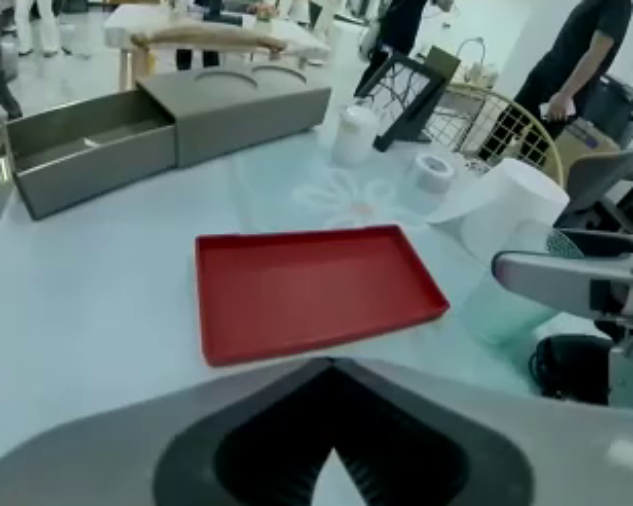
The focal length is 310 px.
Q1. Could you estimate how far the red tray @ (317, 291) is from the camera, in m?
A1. 0.253 meters from the camera.

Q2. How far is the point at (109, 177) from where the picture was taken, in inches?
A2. It's roughly 10.1 inches from the lens.

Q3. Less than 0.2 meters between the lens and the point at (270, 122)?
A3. nope

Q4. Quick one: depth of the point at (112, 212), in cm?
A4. 25.3 centimeters, roughly.

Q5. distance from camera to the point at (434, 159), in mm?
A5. It's about 419 millimeters away.

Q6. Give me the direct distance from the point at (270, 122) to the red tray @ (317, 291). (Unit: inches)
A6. Approximately 9.2 inches.

